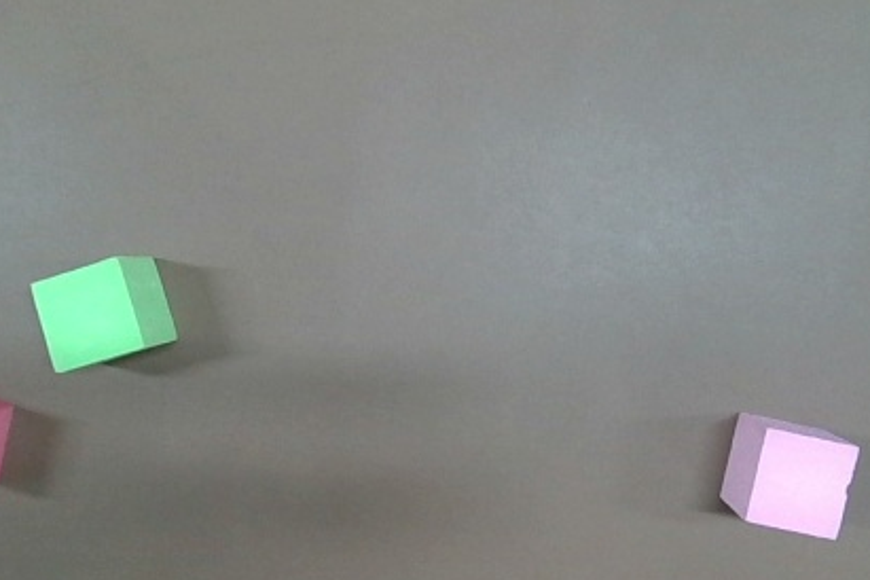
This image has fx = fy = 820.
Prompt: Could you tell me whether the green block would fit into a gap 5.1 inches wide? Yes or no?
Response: yes

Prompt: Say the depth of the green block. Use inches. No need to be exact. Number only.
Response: 20

